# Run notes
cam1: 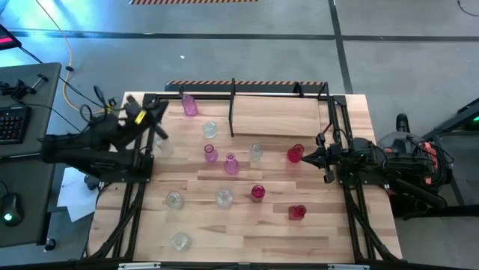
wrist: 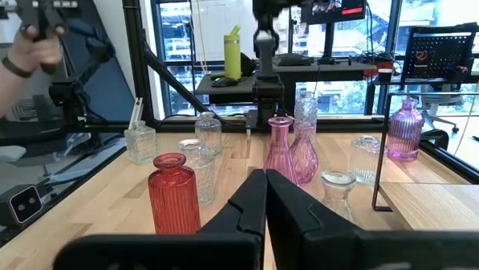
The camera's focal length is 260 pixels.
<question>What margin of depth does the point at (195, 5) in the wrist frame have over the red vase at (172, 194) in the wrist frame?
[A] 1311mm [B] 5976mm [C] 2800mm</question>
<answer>C</answer>
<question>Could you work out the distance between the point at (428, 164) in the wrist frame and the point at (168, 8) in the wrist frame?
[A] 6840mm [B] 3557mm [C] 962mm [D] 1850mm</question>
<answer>B</answer>
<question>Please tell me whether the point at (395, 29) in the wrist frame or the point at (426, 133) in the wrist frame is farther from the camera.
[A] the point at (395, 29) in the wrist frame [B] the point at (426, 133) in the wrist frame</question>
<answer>A</answer>
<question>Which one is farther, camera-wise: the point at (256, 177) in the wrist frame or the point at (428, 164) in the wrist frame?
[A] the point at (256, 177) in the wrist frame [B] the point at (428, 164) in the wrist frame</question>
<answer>B</answer>
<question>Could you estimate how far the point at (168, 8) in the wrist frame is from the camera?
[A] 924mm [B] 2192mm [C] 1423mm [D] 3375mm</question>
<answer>D</answer>
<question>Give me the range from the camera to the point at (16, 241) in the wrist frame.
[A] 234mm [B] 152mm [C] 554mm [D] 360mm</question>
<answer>D</answer>
